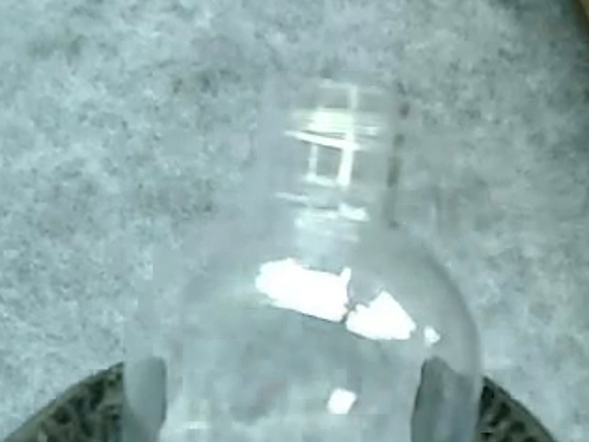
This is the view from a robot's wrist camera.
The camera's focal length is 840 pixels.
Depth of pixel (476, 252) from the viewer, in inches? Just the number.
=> 6.3
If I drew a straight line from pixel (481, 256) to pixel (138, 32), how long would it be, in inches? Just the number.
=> 3.2
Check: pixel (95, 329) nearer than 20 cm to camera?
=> yes
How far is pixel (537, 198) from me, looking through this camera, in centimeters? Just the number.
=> 16.4
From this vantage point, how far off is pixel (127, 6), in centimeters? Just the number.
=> 17.2
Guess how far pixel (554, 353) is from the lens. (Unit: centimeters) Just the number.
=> 15.4
